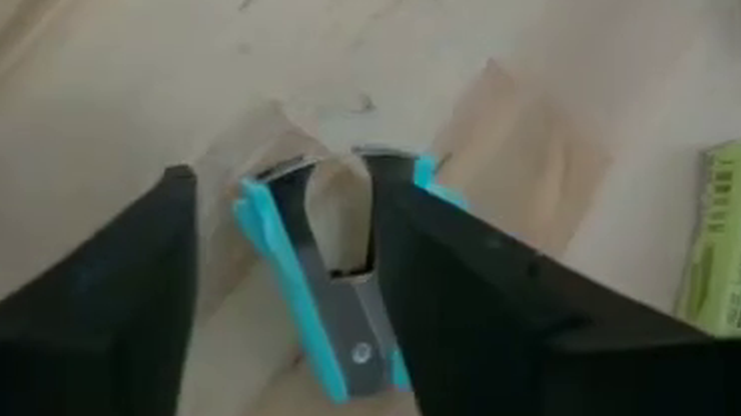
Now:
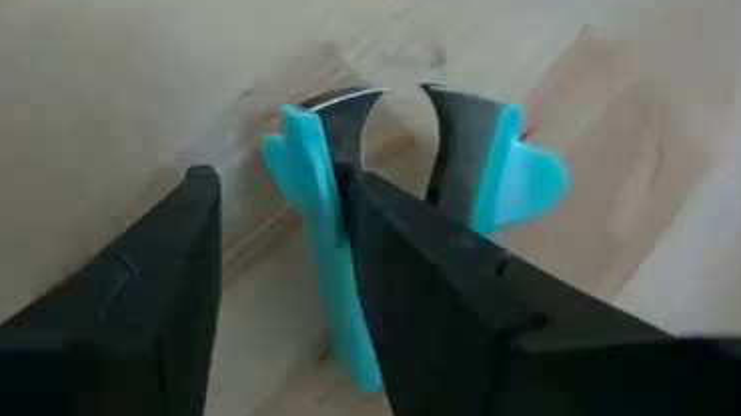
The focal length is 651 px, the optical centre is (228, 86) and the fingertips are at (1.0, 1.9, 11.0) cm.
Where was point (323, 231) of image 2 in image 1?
[284, 269]
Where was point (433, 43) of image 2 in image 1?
[360, 89]
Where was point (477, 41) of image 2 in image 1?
[397, 83]
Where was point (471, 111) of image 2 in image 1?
[393, 168]
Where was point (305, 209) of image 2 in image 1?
[265, 254]
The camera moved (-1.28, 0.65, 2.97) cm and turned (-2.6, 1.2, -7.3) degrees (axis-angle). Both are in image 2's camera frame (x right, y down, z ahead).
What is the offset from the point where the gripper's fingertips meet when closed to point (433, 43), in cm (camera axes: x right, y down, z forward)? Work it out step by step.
Match in image 1: (360, 89)
Lens distortion: small
With the camera's turn undone = (360, 89) rotated by (2.6, -1.2, 7.3) degrees = (346, 75)
Parallax in x = 346 - 433 = -87 px
Pixels from centre = 346 - 228 = 118 px
Depth = (focal length * move right - pixels from centre * move ahead) / parallax = (651 * (-1.28) - 118 * 2.97) / (-87) = (-833.28 - 350.46) / (-87) = -1183.74 / (-87) = 13.6 cm
Right of the camera = (x - centre x) * depth / focal length = (433 - 228) * 13.6 / 651 = 4.3 cm
Down from the camera = (y - centre y) * depth / focal length = (43 - 86) * 13.6 / 651 = -0.9 cm
Offset = (right, down, depth) - fingertips = (4.3, -0.9, 13.6) - (1.0, 1.9, 11.0) = (3.3, -2.8, 2.6) cm
Would closing now pinch that exact spot? no
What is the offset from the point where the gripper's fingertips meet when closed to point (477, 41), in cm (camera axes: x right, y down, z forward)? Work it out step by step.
Match in image 1: (397, 83)
Lens distortion: small
With the camera's turn undone = (397, 83) rotated by (2.6, -1.2, 7.3) degrees = (384, 74)
Parallax in x = 384 - 477 = -93 px
Pixels from centre = 384 - 228 = 156 px
Depth = (focal length * move right - pixels from centre * move ahead) / parallax = (651 * (-1.28) - 156 * 2.97) / (-93) = (-833.28 - 463.32) / (-93) = -1296.6 / (-93) = 13.9 cm
Right of the camera = (x - centre x) * depth / focal length = (477 - 228) * 13.9 / 651 = 5.3 cm
Down from the camera = (y - centre y) * depth / focal length = (41 - 86) * 13.9 / 651 = -1.0 cm
Offset = (right, down, depth) - fingertips = (5.3, -1.0, 13.9) - (1.0, 1.9, 11.0) = (4.3, -2.9, 2.9) cm
Would closing now pinch that exact spot? no
